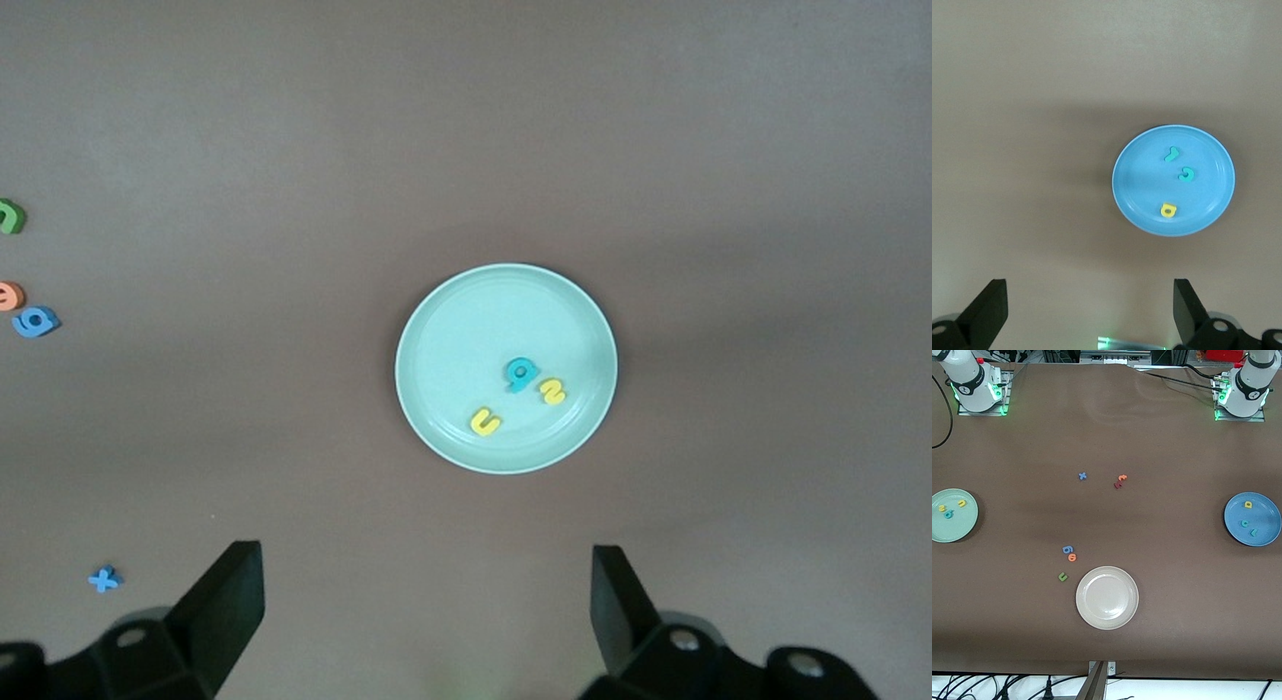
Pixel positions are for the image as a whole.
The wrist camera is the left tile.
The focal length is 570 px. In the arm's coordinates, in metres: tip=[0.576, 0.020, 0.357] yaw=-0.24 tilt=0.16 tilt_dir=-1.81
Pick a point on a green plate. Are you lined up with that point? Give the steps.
Green plate: at (451, 342)
Where the gripper would land: (453, 312)
Error right in the picture ≈ -0.001 m
Error up in the picture ≈ -0.028 m
Picture right, in the arm's axes = (cos(yaw), sin(yaw)) = (cos(-0.24), sin(-0.24)) = (0.971, -0.238)
Picture up, in the arm's axes = (-sin(yaw), cos(yaw)) = (0.238, 0.971)
Move = error right × picture right + error up × picture up = -0.001 × (0.971, -0.238) + (-0.028) × (0.238, 0.971) = (-0.008, -0.027) m
Target = tip + move = (0.576, 0.020) + (-0.008, -0.027) = (0.568, -0.007) m
Length of the move = √((-0.008)² + (-0.027)²) = 0.028 m
Lined up (within 0.02 m)? 0.028 ≥ 0.02, so no
